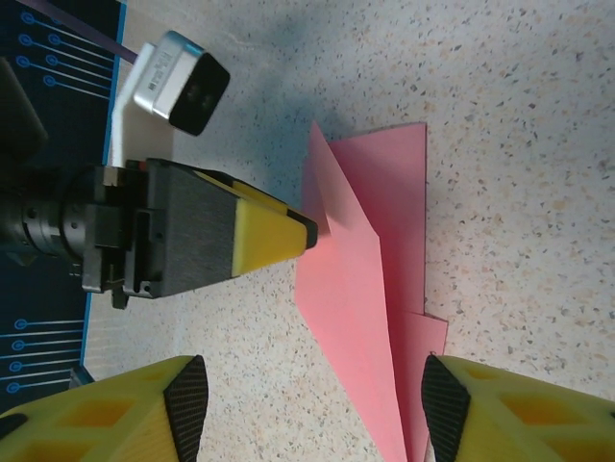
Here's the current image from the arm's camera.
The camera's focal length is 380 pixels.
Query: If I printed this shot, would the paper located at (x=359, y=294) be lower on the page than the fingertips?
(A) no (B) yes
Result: A
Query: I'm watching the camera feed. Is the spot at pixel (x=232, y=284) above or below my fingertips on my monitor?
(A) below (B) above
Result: B
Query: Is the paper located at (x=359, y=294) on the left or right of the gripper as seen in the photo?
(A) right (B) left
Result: A
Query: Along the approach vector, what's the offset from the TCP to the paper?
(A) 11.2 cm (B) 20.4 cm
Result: A
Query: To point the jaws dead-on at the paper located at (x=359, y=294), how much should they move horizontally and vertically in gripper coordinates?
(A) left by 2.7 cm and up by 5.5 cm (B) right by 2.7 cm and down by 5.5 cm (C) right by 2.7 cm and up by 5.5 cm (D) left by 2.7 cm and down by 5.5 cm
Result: B
